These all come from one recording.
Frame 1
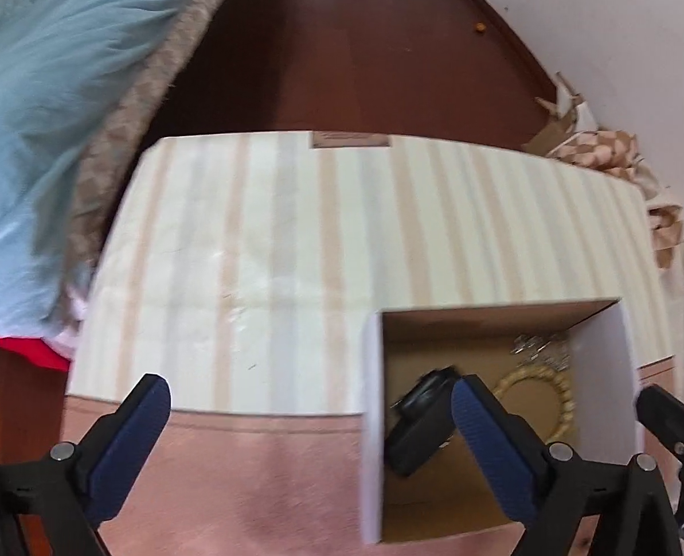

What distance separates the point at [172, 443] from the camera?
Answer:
21.0 cm
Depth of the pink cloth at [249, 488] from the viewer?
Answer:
20.1 cm
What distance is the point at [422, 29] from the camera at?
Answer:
121.2 cm
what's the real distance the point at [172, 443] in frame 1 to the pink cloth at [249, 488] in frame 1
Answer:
6.4 cm
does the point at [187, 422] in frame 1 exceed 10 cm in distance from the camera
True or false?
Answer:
true
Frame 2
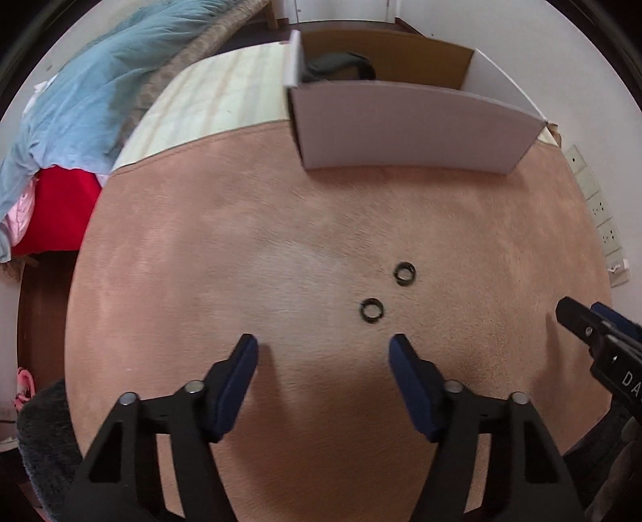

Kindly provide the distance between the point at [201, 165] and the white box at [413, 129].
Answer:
16.7 cm
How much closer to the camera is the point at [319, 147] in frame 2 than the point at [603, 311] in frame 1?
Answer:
5.5 cm
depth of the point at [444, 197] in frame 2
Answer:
15.5 cm
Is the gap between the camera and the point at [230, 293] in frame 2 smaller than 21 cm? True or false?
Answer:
true
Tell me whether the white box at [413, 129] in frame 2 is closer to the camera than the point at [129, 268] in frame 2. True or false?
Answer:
true
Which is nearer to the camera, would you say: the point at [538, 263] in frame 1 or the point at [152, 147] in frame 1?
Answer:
the point at [538, 263] in frame 1
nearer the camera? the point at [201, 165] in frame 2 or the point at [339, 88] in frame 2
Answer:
the point at [339, 88] in frame 2
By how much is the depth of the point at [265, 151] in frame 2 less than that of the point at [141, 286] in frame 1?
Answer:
8.0 cm
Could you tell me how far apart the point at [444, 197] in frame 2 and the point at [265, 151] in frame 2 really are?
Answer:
14.0 cm
